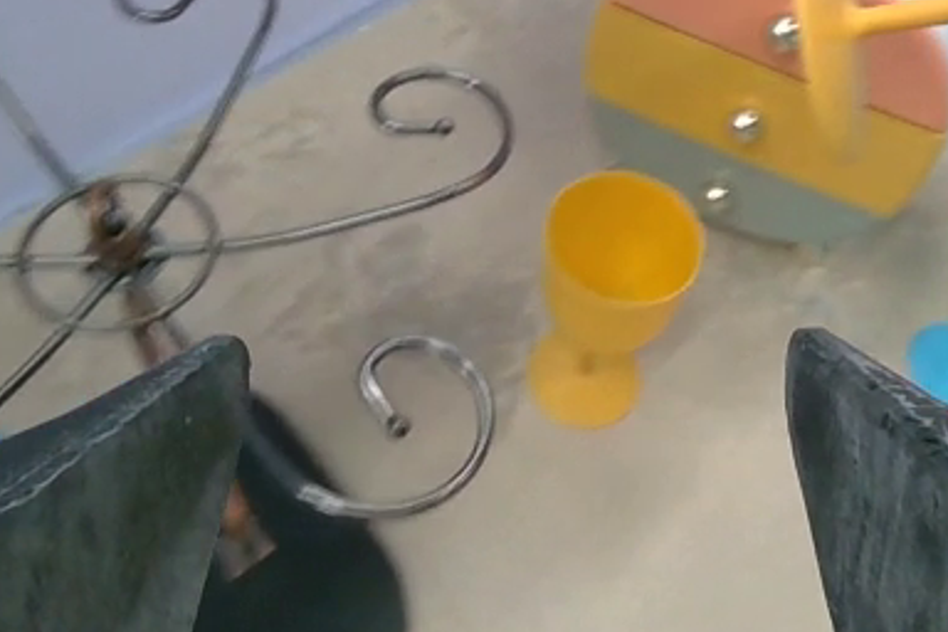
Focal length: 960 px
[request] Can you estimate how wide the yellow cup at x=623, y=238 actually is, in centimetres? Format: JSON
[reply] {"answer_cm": 6.9}
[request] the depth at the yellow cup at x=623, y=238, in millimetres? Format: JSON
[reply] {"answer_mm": 554}
